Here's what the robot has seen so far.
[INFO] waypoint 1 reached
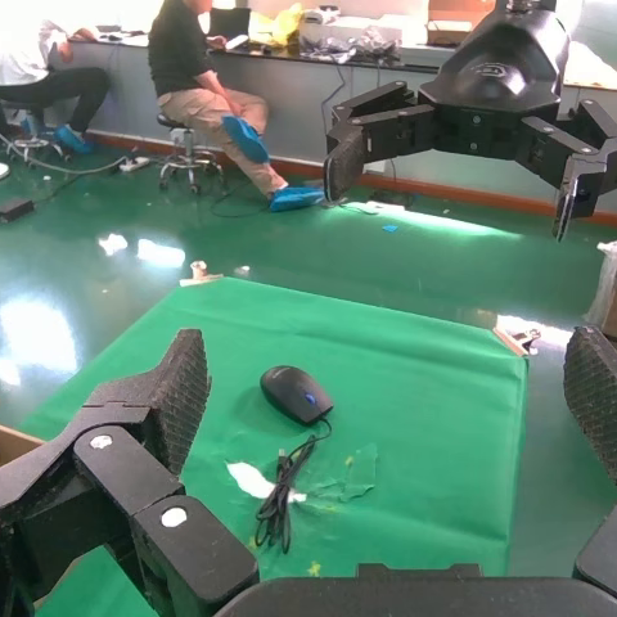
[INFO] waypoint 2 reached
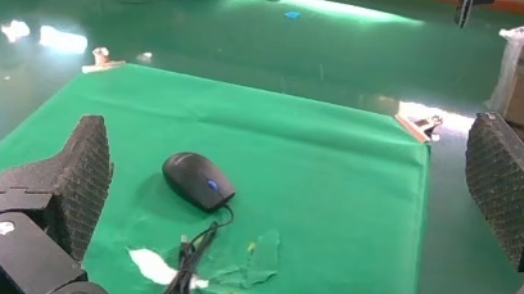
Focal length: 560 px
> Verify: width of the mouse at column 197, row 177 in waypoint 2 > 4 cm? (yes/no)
Yes
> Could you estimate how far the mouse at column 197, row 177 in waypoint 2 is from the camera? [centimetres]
74.2 cm
